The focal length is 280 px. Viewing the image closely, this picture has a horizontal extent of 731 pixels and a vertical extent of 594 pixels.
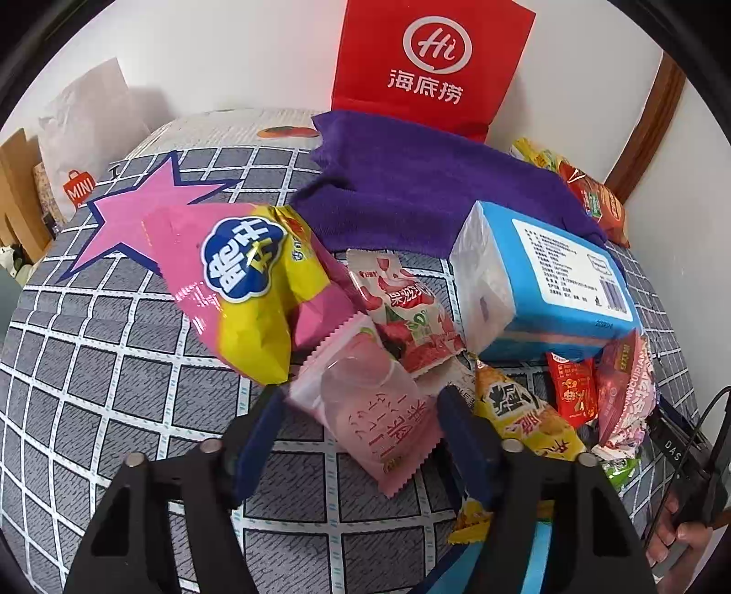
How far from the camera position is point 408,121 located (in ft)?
0.934

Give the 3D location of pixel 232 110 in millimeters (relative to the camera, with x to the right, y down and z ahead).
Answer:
(-209, -339, 331)

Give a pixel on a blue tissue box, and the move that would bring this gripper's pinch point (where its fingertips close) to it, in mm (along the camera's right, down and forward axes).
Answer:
[548, 283], offset (103, -53, -2)

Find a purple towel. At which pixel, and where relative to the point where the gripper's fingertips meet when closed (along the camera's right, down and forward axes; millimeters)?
(434,192), offset (73, -158, 121)

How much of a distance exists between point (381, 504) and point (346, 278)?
4.29 inches

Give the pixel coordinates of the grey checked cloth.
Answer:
(114, 365)

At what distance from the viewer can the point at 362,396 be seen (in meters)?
0.107

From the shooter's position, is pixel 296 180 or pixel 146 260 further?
pixel 296 180

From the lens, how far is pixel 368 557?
0.090 metres

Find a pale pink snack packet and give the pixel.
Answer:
(365,411)

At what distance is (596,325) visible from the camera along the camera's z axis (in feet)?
0.423

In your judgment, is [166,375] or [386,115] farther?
[386,115]

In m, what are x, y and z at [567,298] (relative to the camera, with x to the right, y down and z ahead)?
(0.117, -0.011, 0.128)

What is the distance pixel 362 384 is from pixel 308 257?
55 mm

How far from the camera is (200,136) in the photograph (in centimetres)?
26.8

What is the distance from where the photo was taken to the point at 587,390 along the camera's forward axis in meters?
0.138

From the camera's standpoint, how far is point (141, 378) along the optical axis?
4.61 inches

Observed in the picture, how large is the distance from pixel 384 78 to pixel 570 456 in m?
0.394

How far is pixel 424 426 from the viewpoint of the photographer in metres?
0.110

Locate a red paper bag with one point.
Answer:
[434, 68]

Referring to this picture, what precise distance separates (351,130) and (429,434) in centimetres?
29.7

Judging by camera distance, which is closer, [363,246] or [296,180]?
[363,246]
